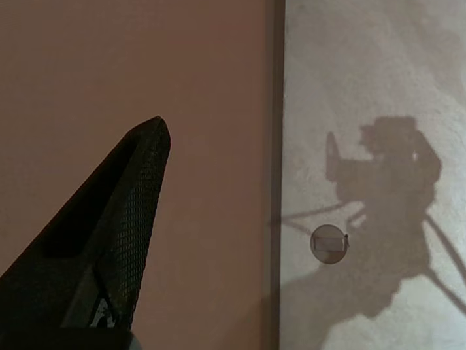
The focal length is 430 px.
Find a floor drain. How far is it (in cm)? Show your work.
Pixel: (329, 240)
Edges: (311, 235), (345, 252)
Span in the image = sqrt((345 - 311)^2 + (252 - 235)^2) = 38 px
Physical span: about 6.1 cm
Depth = focal length * physical span / span in the image = 430 * 6.1 / 38 = 69.0 cm
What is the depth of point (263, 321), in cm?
67.5
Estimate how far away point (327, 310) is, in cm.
67.9
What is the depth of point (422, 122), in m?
0.621
